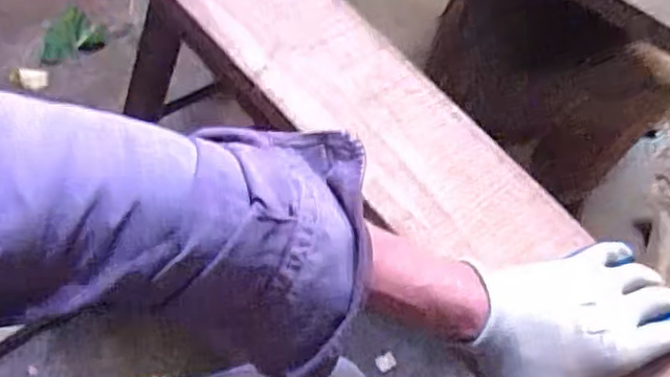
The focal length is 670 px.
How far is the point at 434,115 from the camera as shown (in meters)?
0.576

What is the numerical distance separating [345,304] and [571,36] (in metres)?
0.628

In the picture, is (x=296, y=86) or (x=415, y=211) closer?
(x=415, y=211)

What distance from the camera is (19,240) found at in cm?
27.1

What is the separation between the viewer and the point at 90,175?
0.974ft

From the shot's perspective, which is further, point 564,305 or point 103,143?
point 564,305

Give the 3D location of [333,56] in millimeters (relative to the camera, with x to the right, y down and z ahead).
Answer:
(-1, -121, 604)

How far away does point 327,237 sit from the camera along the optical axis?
0.358 m

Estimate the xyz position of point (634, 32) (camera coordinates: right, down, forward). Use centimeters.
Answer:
(36.3, -18.8, 79.0)

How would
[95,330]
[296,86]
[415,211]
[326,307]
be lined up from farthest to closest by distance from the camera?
[95,330] > [296,86] > [415,211] > [326,307]

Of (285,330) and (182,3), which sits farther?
(182,3)

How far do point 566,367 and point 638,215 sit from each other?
2.700ft

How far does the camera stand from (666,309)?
1.541 ft

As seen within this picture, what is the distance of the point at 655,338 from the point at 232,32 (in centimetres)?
43.6

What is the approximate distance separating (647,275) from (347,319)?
0.819 feet

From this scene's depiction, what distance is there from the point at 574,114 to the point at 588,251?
46.8 cm

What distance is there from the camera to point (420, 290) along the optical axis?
15.55 inches

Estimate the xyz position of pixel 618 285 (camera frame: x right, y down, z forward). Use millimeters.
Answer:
(202, 69, 472)

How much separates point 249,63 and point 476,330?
324 millimetres

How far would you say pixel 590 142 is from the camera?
3.020 feet

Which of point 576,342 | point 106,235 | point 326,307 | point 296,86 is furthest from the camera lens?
point 296,86

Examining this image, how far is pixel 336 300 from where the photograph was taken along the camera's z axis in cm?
35.6

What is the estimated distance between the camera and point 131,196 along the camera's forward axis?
0.303m
